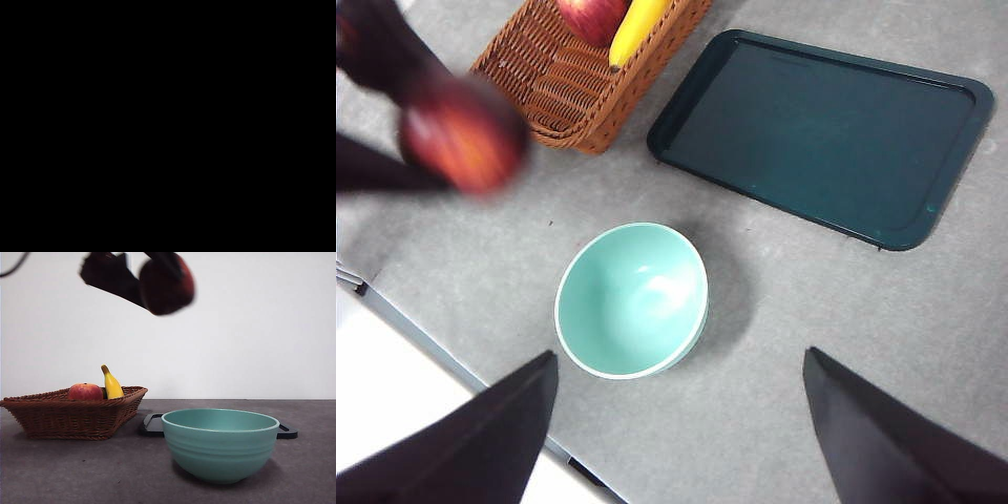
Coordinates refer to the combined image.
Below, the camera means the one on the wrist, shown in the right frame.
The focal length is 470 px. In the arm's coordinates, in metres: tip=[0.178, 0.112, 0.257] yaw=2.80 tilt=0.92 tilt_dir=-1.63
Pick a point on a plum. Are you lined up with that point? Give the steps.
Plum: pixel (463, 132)
Going straight down, the gripper lands at: (798, 455)
Error right in the image ≈ -0.087 m
Error up in the image ≈ 0.096 m
Image right, in the arm's axes = (cos(yaw), sin(yaw)) = (cos(2.80), sin(2.80)) = (-0.942, 0.335)
Image up, in the arm's axes = (-sin(yaw), cos(yaw)) = (-0.335, -0.942)
Move = error right · image right + error up · image up = -0.087 · (-0.942, 0.335) + 0.096 · (-0.335, -0.942) = (0.050, -0.120) m
Goal = tip + move = (0.178, 0.112) + (0.050, -0.120) = (0.228, -0.008) m
Length of the move = √(0.050² + (-0.120)²) = 0.130 m
Lined up (within 0.02 m)? 0.130 ≥ 0.02, so no
